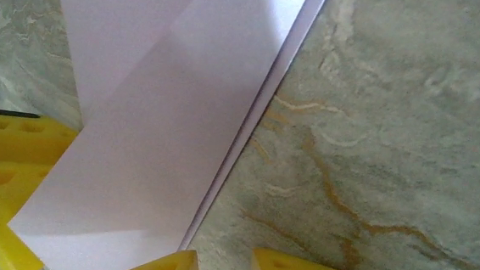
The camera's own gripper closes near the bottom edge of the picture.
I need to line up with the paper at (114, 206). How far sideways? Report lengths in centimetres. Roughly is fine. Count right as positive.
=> -3
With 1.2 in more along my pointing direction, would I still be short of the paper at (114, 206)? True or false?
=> False.
